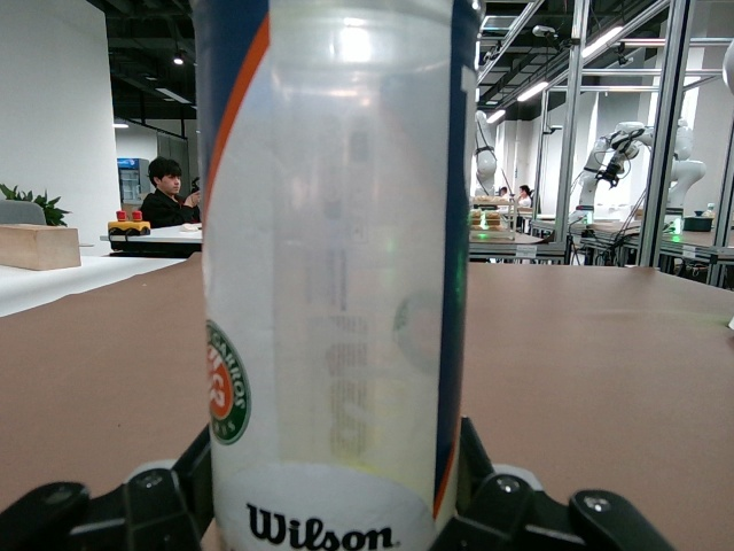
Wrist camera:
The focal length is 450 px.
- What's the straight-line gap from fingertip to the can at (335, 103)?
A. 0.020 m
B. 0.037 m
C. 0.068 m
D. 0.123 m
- D.
